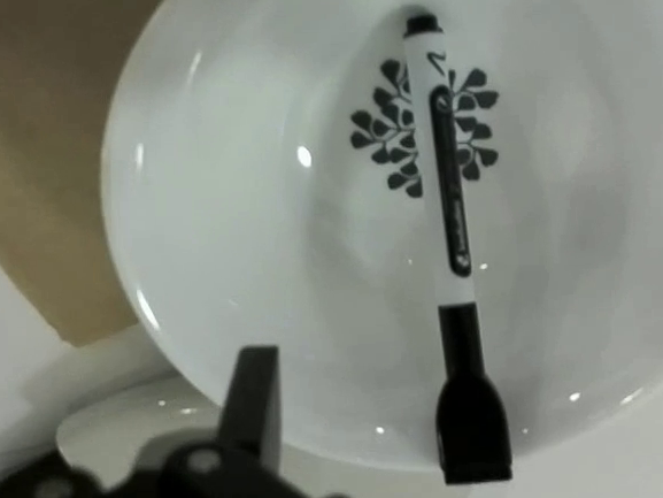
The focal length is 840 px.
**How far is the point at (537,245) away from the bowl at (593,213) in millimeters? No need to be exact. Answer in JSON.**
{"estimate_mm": 20}

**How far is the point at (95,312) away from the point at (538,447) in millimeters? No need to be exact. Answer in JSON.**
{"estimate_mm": 145}

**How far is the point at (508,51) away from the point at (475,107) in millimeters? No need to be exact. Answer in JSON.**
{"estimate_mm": 20}

